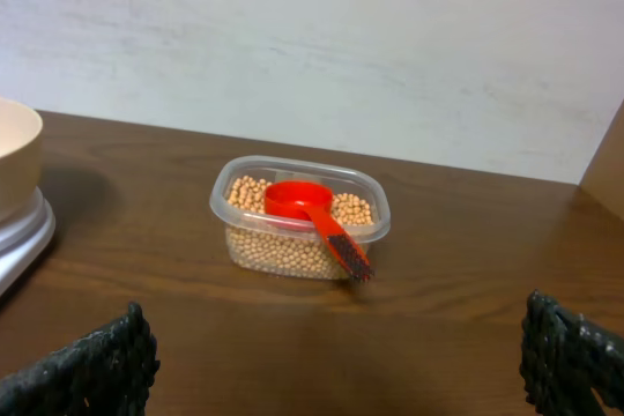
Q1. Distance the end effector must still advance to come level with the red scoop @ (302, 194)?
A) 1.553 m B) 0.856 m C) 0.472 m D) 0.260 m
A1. D

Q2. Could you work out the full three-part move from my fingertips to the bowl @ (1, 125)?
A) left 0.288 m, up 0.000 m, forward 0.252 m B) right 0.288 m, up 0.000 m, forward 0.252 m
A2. A

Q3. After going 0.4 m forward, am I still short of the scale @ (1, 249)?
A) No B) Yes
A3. A

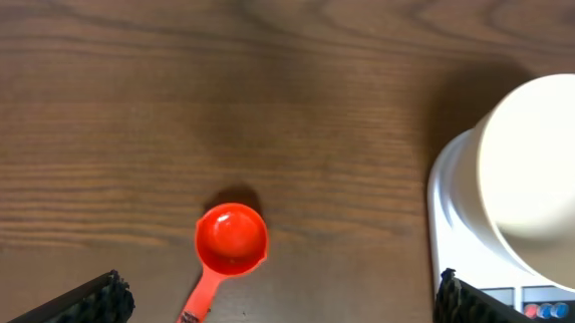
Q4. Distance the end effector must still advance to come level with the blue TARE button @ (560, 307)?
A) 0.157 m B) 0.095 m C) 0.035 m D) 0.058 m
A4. A

